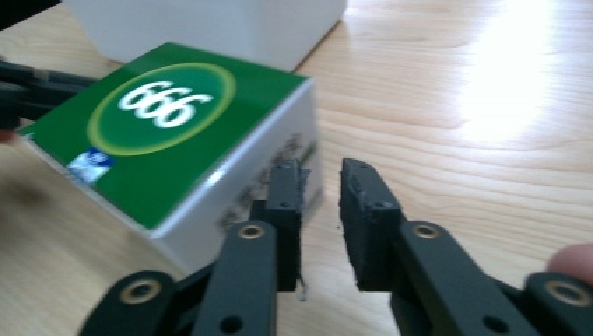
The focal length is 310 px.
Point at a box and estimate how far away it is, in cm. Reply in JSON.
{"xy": [169, 137], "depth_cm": 9.9}
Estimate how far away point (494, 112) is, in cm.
19.1
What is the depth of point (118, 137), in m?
0.103
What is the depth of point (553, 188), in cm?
15.1
